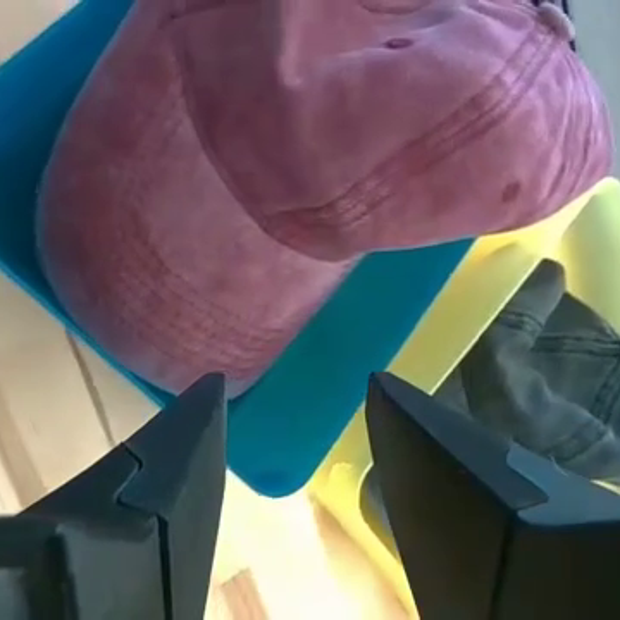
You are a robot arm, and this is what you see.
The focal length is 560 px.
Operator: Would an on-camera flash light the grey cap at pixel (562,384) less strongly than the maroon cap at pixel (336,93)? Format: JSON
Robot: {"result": "yes"}
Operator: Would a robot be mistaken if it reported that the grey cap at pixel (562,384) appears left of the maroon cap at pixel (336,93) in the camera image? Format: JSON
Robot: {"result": "yes"}
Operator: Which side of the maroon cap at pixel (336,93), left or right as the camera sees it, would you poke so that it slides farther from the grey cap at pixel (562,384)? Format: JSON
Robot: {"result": "right"}
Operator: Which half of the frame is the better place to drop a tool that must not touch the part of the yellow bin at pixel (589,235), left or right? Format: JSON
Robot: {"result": "left"}
